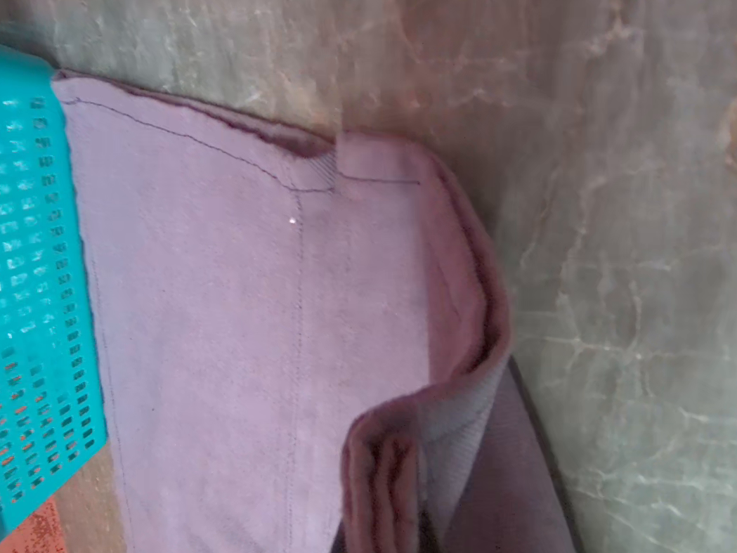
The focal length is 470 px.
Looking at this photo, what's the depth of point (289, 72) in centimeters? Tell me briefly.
It's about 17.7 centimetres away.
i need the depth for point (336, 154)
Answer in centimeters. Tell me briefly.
Maybe 16.9 centimetres.
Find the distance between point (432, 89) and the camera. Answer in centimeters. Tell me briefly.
14.3 centimetres.
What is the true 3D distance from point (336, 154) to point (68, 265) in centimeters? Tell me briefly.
It comes to 24.1 centimetres.
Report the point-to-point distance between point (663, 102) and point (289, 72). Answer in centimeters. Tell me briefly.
Around 12.4 centimetres.
